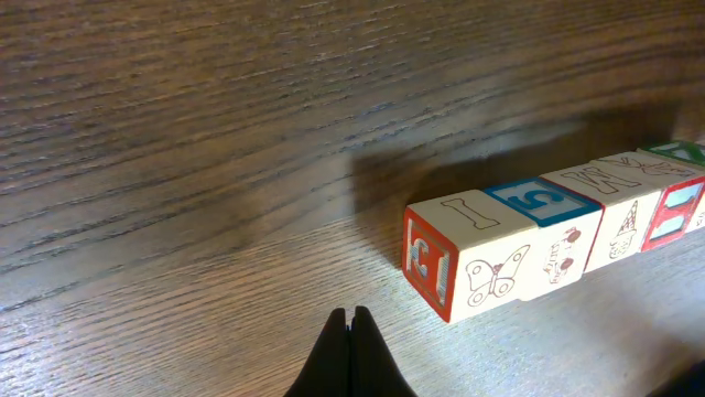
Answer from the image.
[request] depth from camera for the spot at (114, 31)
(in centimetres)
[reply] 7.4 cm.
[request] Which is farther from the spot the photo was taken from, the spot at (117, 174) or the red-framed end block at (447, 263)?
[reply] The red-framed end block at (447, 263).
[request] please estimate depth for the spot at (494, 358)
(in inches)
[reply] 7.6 in.
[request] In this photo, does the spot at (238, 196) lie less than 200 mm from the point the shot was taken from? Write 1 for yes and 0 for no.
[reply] 1
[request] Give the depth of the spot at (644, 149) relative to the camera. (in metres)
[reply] 0.162 m.
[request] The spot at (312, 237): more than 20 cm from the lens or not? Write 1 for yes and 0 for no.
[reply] 0
